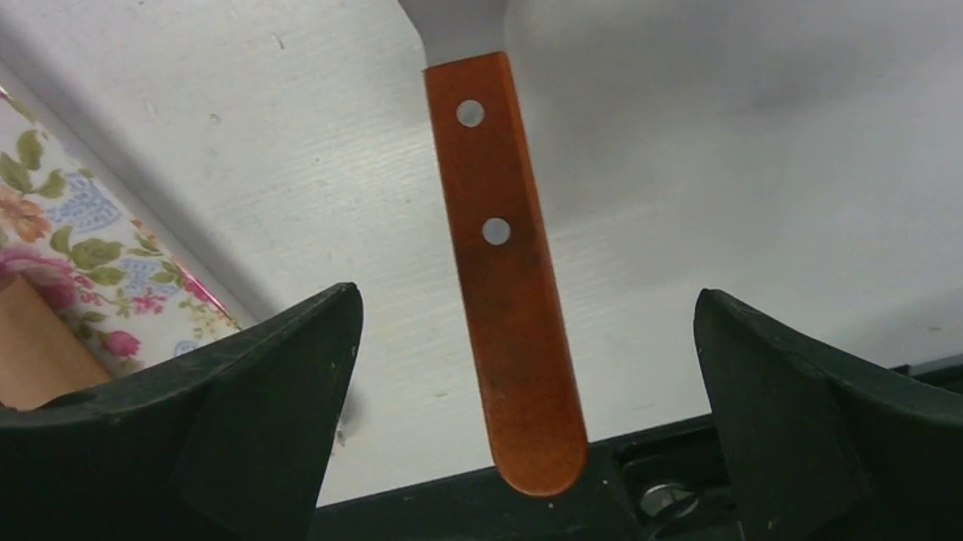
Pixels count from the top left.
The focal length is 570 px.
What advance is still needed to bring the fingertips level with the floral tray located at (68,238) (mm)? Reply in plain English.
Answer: 54 millimeters.
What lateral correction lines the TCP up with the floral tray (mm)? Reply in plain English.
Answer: Close to 178 millimeters to the left.
